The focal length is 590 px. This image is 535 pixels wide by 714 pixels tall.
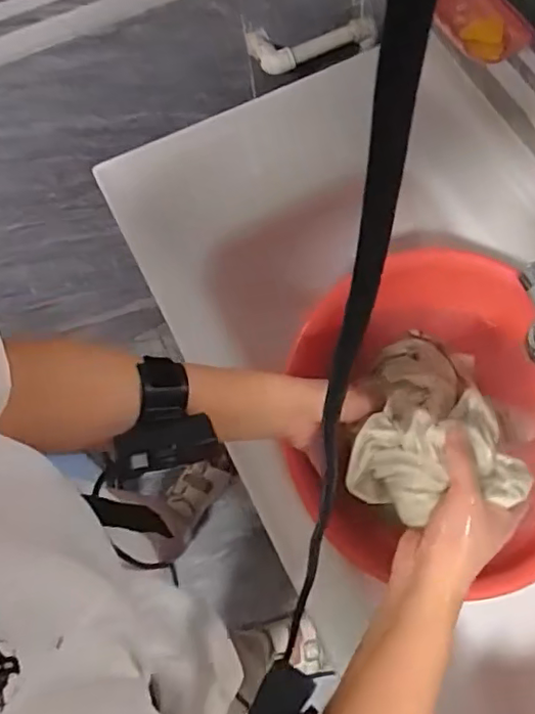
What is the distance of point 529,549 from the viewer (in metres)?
0.619

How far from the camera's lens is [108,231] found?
3.837 feet

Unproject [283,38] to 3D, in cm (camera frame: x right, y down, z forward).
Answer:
(3.0, -57.9, 100.7)

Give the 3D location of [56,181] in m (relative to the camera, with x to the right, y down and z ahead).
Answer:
(-0.357, -0.308, 1.035)

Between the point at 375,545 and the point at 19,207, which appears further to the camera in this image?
the point at 19,207

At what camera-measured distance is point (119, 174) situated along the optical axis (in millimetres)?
884

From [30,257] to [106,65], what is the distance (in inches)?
18.14

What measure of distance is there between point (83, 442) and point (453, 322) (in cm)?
46.8

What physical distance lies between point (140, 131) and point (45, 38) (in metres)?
0.241

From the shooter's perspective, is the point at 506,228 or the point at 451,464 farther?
the point at 506,228

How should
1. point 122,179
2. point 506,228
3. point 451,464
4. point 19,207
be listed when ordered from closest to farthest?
point 451,464 → point 506,228 → point 122,179 → point 19,207

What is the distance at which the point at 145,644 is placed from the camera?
0.495 metres

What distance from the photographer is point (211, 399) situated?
498 mm

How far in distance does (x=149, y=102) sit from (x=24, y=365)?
676 millimetres

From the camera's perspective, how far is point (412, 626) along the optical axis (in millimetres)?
383

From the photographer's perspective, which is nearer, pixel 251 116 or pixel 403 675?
pixel 403 675

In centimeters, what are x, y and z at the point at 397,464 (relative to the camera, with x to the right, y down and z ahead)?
(10.7, 8.5, 47.5)

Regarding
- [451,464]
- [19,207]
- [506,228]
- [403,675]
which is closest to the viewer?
[403,675]

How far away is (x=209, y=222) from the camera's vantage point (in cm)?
96.0

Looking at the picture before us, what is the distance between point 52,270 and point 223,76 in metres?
0.538

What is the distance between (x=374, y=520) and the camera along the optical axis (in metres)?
0.589

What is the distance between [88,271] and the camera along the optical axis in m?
1.288

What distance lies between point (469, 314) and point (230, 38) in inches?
24.97
